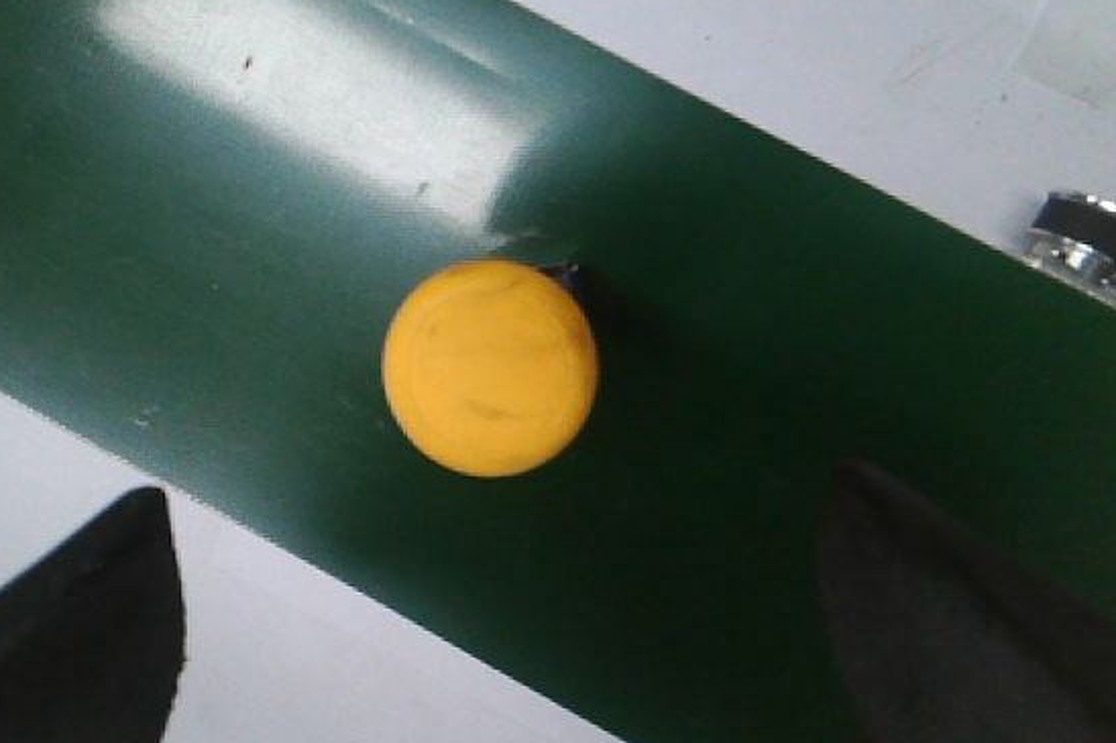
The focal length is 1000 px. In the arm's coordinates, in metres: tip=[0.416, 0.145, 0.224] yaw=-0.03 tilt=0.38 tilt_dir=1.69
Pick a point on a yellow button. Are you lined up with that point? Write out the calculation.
Yellow button: pixel (489, 353)
Where the gripper would land: (544, 418)
Error right in the picture ≈ -0.005 m
Error up in the picture ≈ 0.022 m
Picture right, in the arm's axes = (cos(yaw), sin(yaw)) = (cos(-0.03), sin(-0.03)) = (1.000, -0.030)
Picture up, in the arm's axes = (-sin(yaw), cos(yaw)) = (0.030, 1.000)
Move = error right * picture right + error up * picture up = -0.005 * (1.000, -0.030) + 0.022 * (0.030, 1.000) = (-0.004, 0.022) m
New position = tip + move = (0.416, 0.145) + (-0.004, 0.022) = (0.412, 0.167) m
Length of the move = sqrt((-0.004)^2 + 0.022^2) = 0.022 m
Lined up (within 0.02 m)? 0.022 >= 0.02, so no
